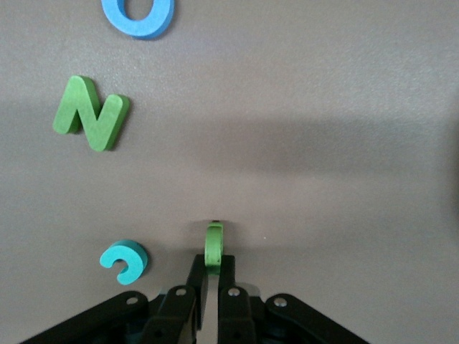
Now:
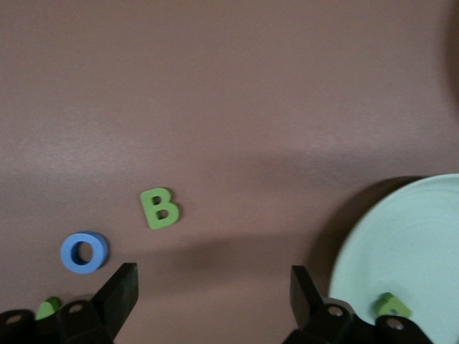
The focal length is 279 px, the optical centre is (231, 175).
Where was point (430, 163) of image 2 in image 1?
out of view
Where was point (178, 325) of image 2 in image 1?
[268, 148]
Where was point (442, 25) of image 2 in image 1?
out of view
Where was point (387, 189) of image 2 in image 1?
out of view
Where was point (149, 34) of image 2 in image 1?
out of view
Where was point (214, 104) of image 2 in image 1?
out of view
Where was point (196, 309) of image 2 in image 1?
[300, 127]
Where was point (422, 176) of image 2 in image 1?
out of view
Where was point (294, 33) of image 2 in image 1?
out of view
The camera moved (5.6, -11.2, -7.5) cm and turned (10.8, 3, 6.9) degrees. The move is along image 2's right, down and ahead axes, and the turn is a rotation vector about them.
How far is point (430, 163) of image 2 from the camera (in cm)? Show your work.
Same point in image 1: out of view, so can't triangulate
Estimated depth ≈ 23.8 cm
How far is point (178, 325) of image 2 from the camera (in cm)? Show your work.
Same point in image 1: (268, 148)
Lens distortion: small
Without the rotation = (268, 148) rotated by (-10.8, -3, -6.9) degrees = (253, 197)
Disparity in y = 197 - 325 = -128 px
Pixels from centre = 197 - 175 = 22 px
Depth = (focal length · move down - pixels from centre · move ahead) / disparity = (279 · (-11.2) - 22 · (-7.5)) / (-128) = (-3124.8 - (-165)) / (-128) = -2959.8 / (-128) = 23.1 cm
